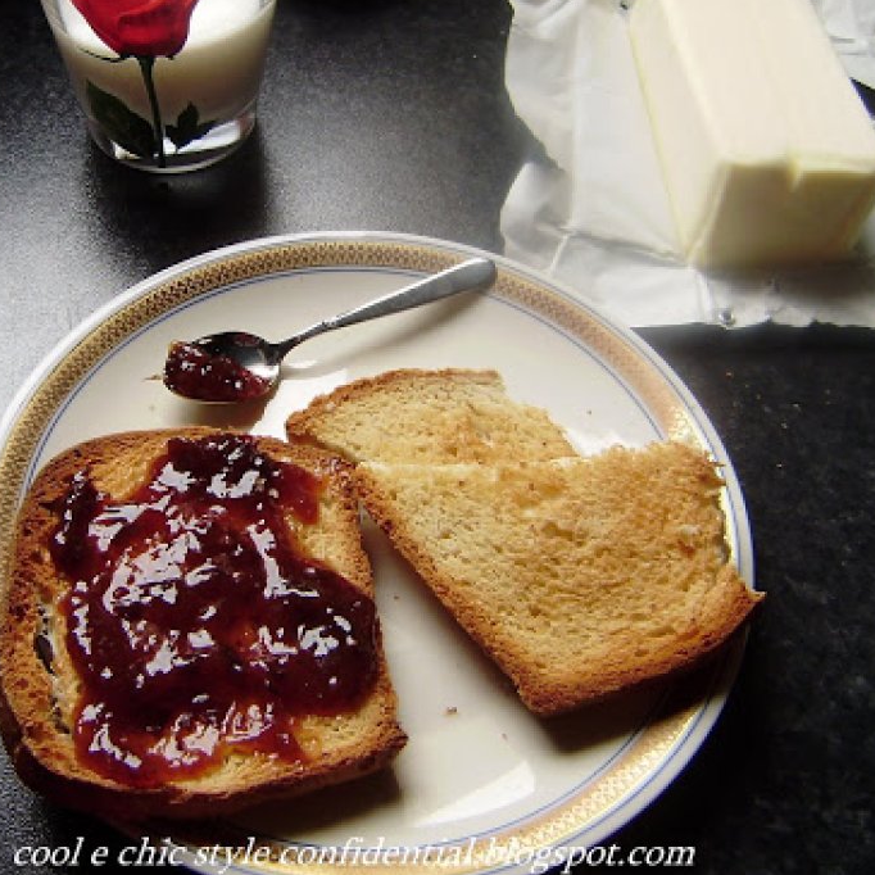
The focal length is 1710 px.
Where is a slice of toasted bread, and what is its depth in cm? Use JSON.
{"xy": [62, 628], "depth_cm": 40.8}
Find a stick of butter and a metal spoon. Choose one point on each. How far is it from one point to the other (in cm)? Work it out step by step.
Stick of butter: at (752, 112), depth ≈ 49.3 cm
Metal spoon: at (263, 358), depth ≈ 47.3 cm
Gap in the image plane ≈ 15.7 cm
Depth gap = 49.3 - 47.3 = 2.0 cm
Distance = √(gap in the image plane² + depth gap²) = √(15.7² + 2.0²) = 15.8 cm
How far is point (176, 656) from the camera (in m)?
0.393
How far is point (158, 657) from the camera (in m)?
0.394
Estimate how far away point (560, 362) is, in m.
0.472
